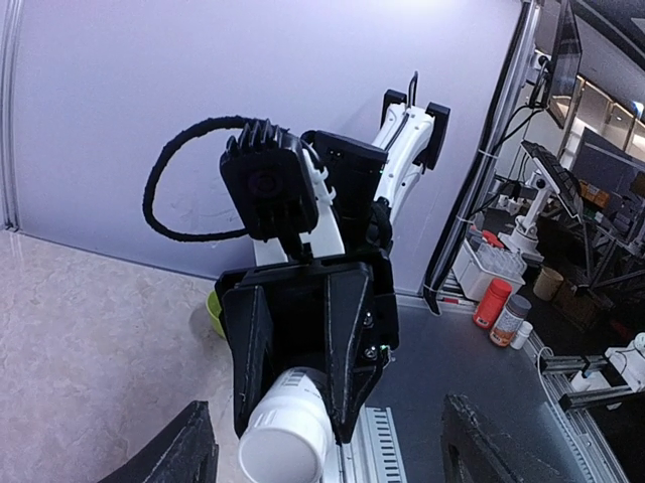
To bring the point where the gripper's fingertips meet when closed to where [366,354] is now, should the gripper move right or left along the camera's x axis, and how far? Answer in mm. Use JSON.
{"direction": "right", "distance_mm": 20}

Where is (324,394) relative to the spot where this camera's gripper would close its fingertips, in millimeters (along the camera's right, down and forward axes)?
(-1, 8, 33)

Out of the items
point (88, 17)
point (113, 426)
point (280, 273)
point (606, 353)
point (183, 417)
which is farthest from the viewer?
point (606, 353)

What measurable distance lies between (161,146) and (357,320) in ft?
2.01

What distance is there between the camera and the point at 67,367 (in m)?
0.38

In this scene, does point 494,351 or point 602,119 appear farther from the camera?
point 602,119

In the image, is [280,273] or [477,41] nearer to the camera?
[280,273]

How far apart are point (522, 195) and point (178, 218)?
2.485ft

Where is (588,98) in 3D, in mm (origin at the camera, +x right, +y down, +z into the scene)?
(3268, -1778, 3303)

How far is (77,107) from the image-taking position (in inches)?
22.19

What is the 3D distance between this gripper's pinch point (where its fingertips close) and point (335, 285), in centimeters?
7.6

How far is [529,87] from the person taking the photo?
57.8 centimetres

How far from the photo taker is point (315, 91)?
597 mm

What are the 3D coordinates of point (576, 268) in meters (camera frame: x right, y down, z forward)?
(2.609, 0.272, 3.026)

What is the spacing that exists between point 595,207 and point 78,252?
4.18m

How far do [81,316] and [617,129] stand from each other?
5343 millimetres

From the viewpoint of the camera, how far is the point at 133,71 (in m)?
0.55

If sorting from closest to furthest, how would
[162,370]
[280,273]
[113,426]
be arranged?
[280,273], [113,426], [162,370]

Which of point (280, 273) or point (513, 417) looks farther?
point (513, 417)

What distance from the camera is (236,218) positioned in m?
0.70

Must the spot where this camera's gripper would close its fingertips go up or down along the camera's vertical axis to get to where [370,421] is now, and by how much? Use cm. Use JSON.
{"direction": "down", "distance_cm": 20.1}

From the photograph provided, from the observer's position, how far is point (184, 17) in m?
0.51

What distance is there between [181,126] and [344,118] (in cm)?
30.3

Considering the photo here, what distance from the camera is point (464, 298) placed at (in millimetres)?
832

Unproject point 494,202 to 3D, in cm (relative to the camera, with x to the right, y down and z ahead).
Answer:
(35.5, -8.1, 68.2)

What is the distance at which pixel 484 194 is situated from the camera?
67.2 cm

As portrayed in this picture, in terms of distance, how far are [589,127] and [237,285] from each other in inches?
192.93
